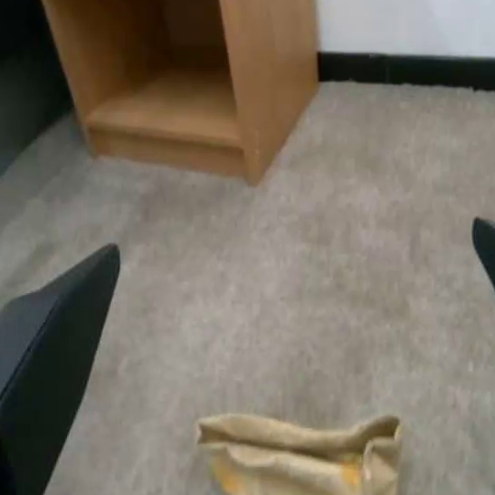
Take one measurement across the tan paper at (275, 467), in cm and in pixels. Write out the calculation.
Physical size ≈ 17.7 cm
Edge pixels: (209, 467), (399, 469)
Size in the image = √((399 − 209)² + (469 − 467)²) = 190 px
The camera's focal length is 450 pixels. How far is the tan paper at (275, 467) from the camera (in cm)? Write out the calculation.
Depth = focal length × physical size / size in the image = 450 × 17.7 / 190 = 41.9 cm
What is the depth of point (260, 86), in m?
0.756
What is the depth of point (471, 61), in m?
0.842
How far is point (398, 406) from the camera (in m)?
0.465
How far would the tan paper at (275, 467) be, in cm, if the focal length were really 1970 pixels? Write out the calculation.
Depth = focal length × physical size / size in the image = 1970 × 17.7 / 190 = 183.5 cm
